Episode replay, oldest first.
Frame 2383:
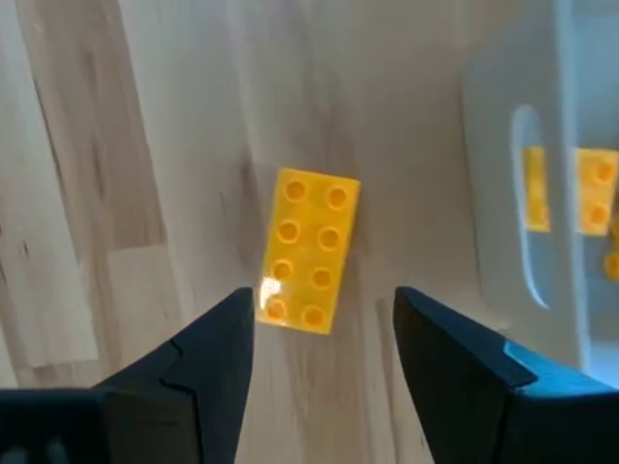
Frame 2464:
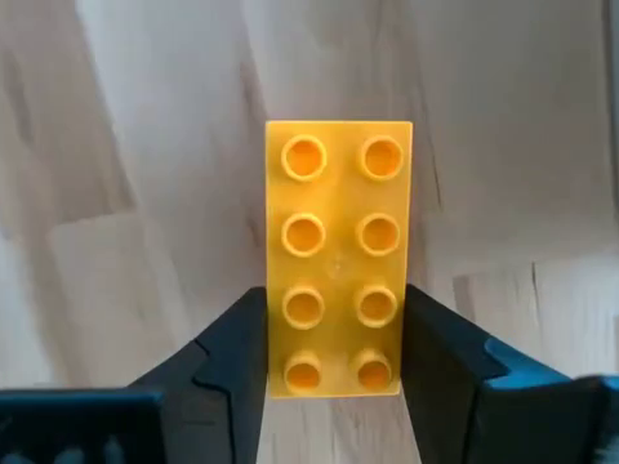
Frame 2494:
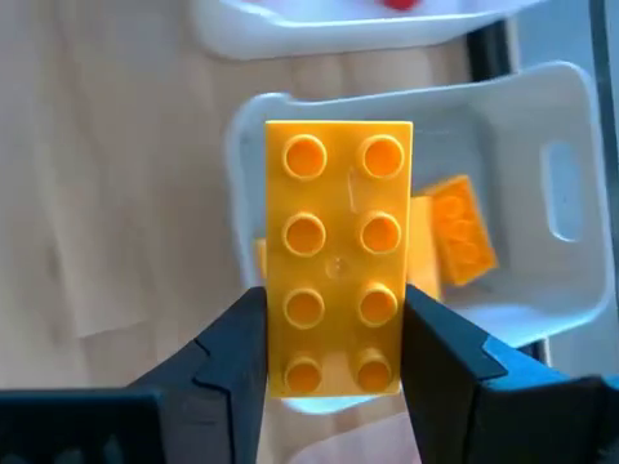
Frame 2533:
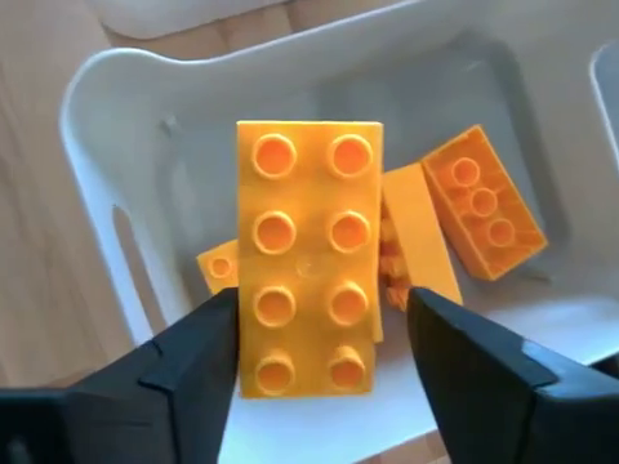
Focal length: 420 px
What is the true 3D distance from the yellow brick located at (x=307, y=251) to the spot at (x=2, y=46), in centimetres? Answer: 18.9 cm.
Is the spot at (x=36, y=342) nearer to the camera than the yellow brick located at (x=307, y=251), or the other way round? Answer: The yellow brick located at (x=307, y=251).
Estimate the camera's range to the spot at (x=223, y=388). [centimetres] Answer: 8.5 cm.
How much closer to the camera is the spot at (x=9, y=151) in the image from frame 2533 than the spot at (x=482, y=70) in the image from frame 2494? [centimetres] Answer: 10.8 cm.
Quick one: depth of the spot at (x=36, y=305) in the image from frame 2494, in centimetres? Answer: 21.0 cm.
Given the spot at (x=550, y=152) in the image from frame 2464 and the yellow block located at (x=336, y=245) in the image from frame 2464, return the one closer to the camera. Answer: The yellow block located at (x=336, y=245) in the image from frame 2464.
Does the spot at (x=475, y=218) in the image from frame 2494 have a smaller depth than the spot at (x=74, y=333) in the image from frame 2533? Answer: No.
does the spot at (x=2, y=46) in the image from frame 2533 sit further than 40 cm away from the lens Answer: No.
